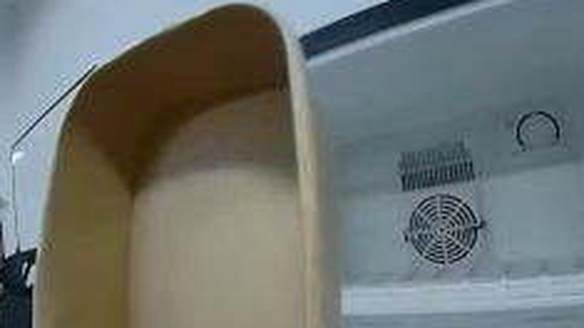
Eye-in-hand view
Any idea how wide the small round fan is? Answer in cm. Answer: It's about 8.4 centimetres across.
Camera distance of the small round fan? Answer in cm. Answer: Depth: 42.7 centimetres.
